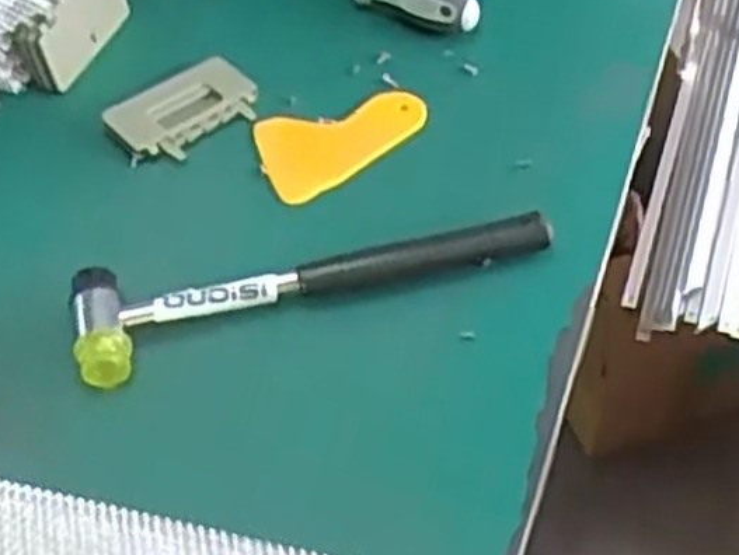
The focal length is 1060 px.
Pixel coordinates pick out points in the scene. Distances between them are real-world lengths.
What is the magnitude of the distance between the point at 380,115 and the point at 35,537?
0.310 meters

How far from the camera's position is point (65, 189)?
62.4 cm

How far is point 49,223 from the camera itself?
62.1cm

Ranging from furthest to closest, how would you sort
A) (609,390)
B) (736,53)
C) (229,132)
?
(609,390) > (736,53) > (229,132)

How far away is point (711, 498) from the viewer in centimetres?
128.6

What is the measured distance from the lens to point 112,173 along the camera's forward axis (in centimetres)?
61.7

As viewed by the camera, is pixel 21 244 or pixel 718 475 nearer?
pixel 21 244

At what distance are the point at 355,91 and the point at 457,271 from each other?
0.538 ft

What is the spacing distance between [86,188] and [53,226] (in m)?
0.029

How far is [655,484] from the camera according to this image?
128.4cm

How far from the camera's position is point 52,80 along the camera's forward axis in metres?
0.647

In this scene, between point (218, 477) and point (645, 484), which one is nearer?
point (218, 477)

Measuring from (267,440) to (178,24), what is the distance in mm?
289

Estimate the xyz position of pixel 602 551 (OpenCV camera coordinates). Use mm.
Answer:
(285, 336, 1280)

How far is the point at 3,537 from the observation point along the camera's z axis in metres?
0.453

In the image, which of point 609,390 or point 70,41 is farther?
point 609,390

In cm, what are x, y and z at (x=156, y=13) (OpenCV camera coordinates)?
(-13.8, -17.1, 70.2)

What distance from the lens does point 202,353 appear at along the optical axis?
546mm

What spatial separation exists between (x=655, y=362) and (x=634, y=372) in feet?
0.088

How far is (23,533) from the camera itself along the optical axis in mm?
452

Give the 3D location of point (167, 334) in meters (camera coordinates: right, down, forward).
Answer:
(-0.101, 0.029, 0.539)

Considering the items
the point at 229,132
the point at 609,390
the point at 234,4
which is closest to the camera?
the point at 229,132

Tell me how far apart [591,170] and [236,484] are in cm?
37.4
